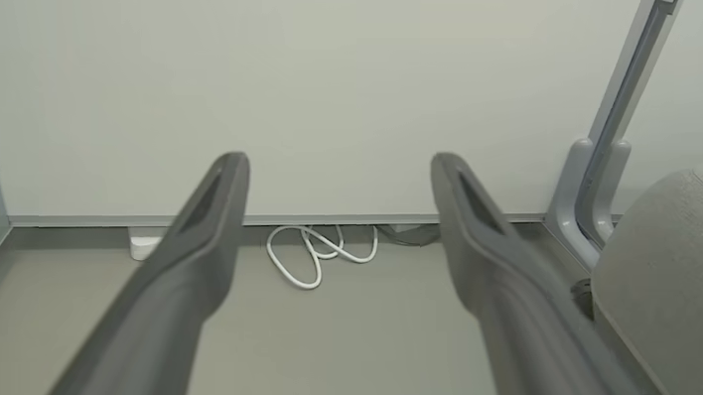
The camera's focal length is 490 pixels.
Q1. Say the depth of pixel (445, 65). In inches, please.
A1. 27.9 in

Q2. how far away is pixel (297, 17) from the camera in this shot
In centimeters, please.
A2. 63.1 cm

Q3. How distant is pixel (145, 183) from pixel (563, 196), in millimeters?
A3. 725 mm

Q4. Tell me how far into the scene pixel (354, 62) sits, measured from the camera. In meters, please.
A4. 0.683 m

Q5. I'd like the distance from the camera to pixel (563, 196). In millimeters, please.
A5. 904 mm

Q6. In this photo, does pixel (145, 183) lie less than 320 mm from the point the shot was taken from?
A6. No

